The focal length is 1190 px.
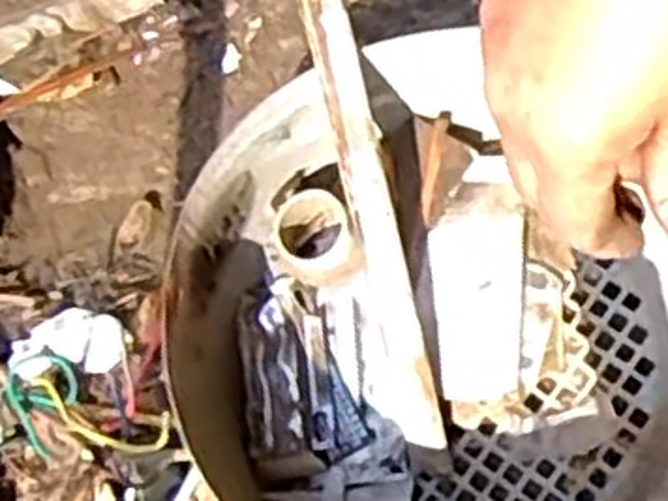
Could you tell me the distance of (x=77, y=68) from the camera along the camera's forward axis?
61.2 centimetres

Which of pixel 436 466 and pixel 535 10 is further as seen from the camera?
pixel 436 466

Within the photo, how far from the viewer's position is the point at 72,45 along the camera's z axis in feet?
2.012

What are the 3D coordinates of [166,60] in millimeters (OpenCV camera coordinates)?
(-83, -94, 596)

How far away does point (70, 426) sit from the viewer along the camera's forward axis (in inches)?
22.04

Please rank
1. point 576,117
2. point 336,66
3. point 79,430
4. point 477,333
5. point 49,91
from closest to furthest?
point 576,117
point 336,66
point 477,333
point 79,430
point 49,91

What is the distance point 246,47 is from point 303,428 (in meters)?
0.193

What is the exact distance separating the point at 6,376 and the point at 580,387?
0.887 feet

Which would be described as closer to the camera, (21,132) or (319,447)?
(319,447)

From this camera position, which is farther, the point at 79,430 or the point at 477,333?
the point at 79,430

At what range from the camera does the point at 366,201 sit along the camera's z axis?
0.462 m

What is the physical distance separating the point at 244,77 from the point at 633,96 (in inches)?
11.37

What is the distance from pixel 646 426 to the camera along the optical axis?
0.487m

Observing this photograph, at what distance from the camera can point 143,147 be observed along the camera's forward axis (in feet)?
1.947

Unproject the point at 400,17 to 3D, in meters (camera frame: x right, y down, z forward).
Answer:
(0.032, -0.112, 0.571)

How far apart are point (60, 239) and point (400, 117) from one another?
0.195 m

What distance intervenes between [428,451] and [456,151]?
12.8cm

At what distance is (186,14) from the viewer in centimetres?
59.7

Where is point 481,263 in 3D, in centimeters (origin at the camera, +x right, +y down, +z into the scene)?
(6.3, 0.6, 50.2)

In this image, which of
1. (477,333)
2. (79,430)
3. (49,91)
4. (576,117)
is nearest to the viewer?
(576,117)

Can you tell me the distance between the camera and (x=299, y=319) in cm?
51.5

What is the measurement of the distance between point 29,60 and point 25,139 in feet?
0.137

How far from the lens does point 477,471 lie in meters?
0.500
